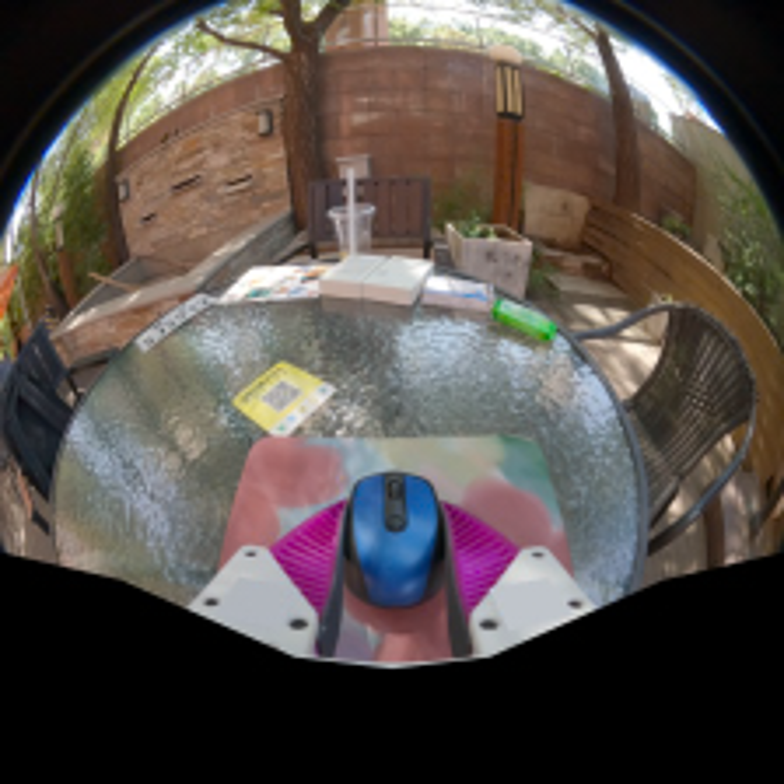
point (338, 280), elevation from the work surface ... 0.026 meters.
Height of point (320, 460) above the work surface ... 0.000 meters.
